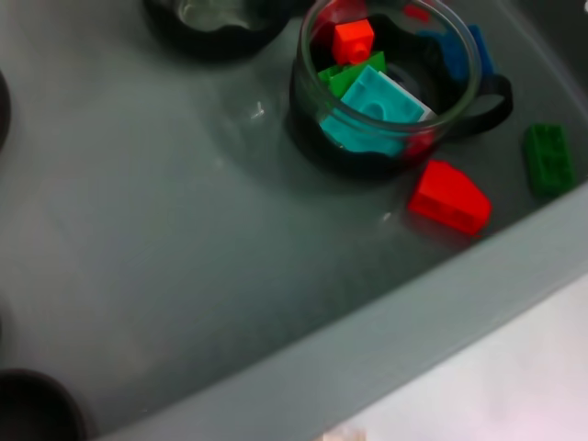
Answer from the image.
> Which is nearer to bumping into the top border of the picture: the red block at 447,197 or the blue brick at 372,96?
The blue brick
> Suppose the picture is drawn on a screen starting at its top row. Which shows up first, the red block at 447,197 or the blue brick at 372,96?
The blue brick
